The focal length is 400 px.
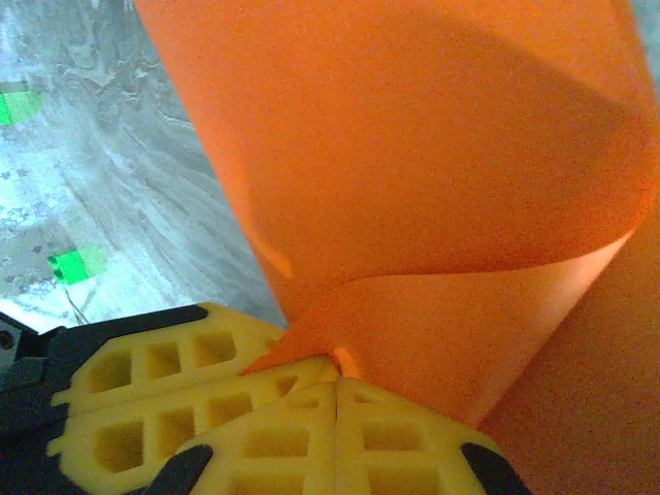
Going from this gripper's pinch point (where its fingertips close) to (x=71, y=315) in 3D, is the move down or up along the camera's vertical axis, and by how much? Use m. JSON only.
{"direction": "down", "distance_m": 0.076}

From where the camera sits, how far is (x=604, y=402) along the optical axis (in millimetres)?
61

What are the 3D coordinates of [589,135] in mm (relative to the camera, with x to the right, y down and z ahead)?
(32, -14, 50)

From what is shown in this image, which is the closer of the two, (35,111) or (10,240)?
(35,111)

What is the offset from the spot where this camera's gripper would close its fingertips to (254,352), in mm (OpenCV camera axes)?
(-21, -9, 10)

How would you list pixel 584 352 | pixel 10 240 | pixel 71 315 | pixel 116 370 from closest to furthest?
1. pixel 584 352
2. pixel 116 370
3. pixel 10 240
4. pixel 71 315

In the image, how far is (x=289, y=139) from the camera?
84mm

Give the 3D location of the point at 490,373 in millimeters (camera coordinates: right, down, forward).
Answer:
(28, 22, 71)

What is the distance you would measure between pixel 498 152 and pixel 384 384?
0.177 feet

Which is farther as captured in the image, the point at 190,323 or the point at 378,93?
the point at 190,323

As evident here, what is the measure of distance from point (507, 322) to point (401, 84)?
41mm

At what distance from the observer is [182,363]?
0.100m

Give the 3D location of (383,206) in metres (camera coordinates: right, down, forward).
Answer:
(0.009, -0.008, 0.074)

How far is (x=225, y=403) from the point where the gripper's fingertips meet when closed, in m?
0.026

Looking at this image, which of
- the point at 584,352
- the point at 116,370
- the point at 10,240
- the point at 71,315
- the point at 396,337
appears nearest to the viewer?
the point at 584,352

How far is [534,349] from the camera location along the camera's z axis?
0.065m

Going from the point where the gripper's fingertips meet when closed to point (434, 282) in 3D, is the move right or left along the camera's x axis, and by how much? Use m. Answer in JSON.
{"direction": "right", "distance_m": 0.016}

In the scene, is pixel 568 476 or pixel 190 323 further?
pixel 190 323

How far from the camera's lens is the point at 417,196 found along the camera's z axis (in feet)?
0.227

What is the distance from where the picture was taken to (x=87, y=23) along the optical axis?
16.2 cm

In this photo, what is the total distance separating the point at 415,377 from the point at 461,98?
2.09 inches

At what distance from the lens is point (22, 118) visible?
363mm

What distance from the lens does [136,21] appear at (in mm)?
129

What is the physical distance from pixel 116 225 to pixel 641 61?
0.856 ft

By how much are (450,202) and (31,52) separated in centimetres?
29.8

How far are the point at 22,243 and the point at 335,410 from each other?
0.702 meters

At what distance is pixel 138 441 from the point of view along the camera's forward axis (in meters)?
0.090
